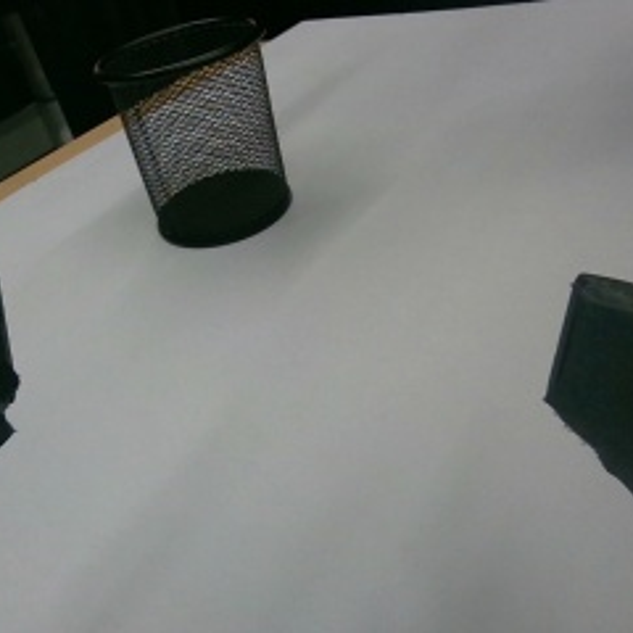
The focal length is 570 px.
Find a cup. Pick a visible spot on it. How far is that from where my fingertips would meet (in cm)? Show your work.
Where the fingertips would meet: pixel (291, 326), depth ≈ 11.2 cm
Cup: pixel (183, 77), depth ≈ 26.8 cm
Ahead = object depth − fingertip depth = 26.8 − 11.2 = 15.6 cm
Right of the fingertips ≈ -3.6 cm
Down from the fingertips ≈ -11.4 cm
Total distance = √(ahead² + right² + down²) = √(15.6² + (-3.6)² + (-11.4)²) = 19.7 cm
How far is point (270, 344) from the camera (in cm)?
25.0
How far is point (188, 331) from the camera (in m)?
0.270
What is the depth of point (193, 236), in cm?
32.5
